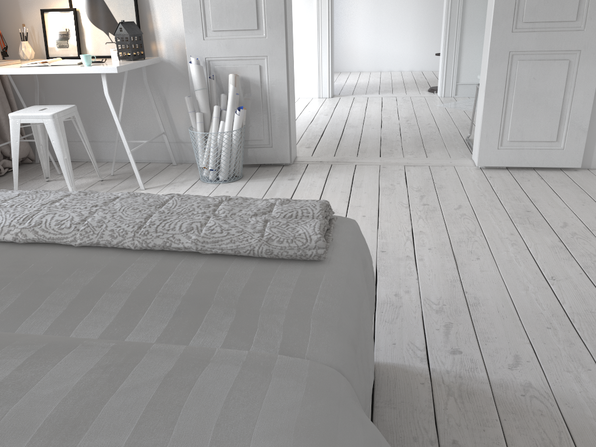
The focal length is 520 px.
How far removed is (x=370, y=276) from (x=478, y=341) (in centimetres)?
71

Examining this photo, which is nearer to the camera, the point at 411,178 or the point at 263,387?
the point at 263,387

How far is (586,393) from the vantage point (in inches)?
59.0

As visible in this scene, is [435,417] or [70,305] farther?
[435,417]

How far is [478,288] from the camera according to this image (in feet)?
6.78

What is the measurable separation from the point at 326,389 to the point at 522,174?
3072 millimetres

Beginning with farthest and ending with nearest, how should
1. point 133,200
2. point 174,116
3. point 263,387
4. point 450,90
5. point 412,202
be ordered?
point 450,90
point 174,116
point 412,202
point 133,200
point 263,387

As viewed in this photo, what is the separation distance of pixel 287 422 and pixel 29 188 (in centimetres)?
333

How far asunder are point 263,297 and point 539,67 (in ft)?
9.70

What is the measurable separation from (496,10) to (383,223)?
1.57m

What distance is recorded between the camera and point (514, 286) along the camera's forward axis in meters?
2.08

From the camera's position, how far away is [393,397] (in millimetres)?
1512

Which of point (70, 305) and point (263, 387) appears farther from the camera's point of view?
point (70, 305)

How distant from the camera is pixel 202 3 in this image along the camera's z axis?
11.0 feet

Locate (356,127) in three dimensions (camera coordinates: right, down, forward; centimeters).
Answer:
(56, -90, 494)

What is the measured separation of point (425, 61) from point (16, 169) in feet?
23.9

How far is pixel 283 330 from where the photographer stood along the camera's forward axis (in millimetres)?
910

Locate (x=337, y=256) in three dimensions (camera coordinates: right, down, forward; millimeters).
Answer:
(92, 80, 1194)

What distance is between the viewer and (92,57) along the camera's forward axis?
11.9ft

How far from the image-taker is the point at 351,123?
5108mm

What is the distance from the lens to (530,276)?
2152 millimetres

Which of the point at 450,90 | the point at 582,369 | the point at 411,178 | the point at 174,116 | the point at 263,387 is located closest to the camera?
the point at 263,387

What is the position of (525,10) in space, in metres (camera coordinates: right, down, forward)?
(1.38, -1.28, 3.14)
